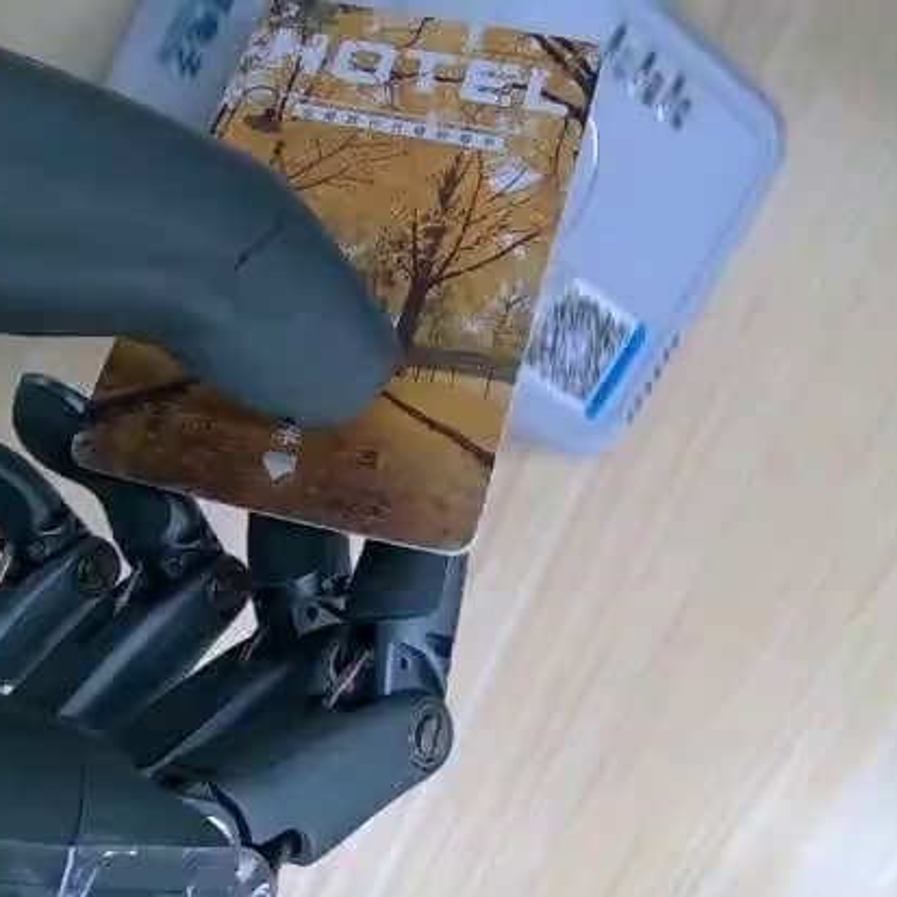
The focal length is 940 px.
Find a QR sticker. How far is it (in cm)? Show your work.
Location: (587, 335)
Opposite edges: (554, 385), (613, 304)
Size in pixels = √((613 - 554)² + (385 - 304)²) = 100 px
Physical size ≈ 2.2 cm
Depth = focal length × physical size / size in pixels = 940 × 2.2 / 100 = 20.7 cm
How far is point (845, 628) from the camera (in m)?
0.29
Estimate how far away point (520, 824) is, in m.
0.27
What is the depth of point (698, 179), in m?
0.20
